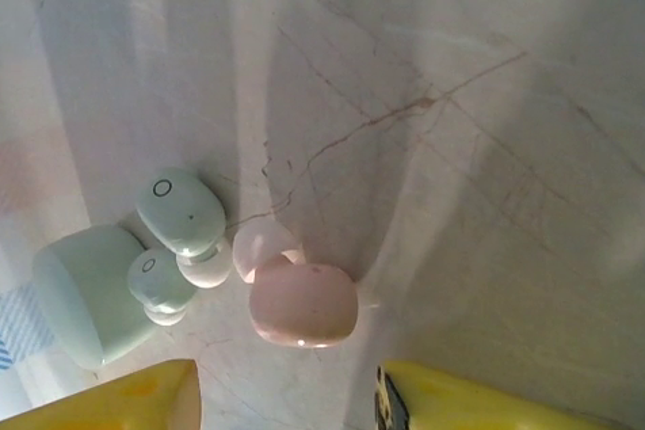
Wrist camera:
With pixel rows counted downward from the top edge, which has the larger row number, the green earbuds at (180, 212) or the pink earbud at (302, 303)?
The pink earbud
Nudge the green earbuds at (180, 212) a little leftward in the picture: are the pink earbud at (302, 303) and the green earbuds at (180, 212) then further apart or closer together?
Further apart
After a 180-degree roll of the camera about its lens axis, is the pink earbud at (302, 303) pictured to the right or left of the green earbuds at (180, 212)?
Left
